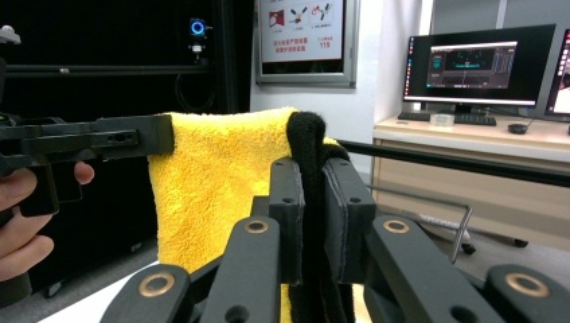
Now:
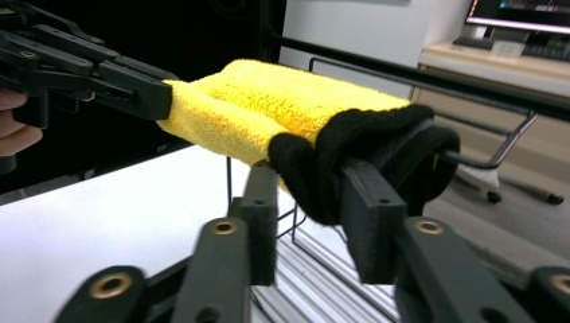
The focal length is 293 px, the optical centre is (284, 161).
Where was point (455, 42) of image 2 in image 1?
[399, 117]
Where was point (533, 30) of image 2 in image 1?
[456, 102]
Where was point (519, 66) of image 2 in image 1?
[455, 133]
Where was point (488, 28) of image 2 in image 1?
[422, 104]
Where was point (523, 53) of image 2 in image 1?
[455, 121]
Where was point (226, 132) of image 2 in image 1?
moved
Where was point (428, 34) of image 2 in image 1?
[376, 112]
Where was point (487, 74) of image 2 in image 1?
[432, 142]
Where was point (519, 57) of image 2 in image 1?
[453, 125]
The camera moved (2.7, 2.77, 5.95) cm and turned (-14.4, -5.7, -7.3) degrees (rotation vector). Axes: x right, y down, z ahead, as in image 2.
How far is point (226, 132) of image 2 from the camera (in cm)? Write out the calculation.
In image 1: it moved, so can't triangulate
Depth by eye: about 15.0 cm
